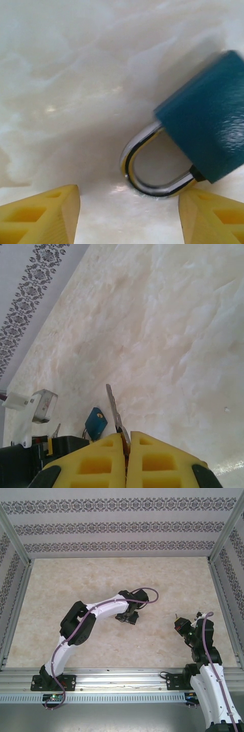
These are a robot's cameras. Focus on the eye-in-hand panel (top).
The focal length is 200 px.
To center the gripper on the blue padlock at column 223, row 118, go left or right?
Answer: That's right.
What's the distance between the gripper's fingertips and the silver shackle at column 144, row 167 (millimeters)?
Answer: I estimate 16 millimeters.
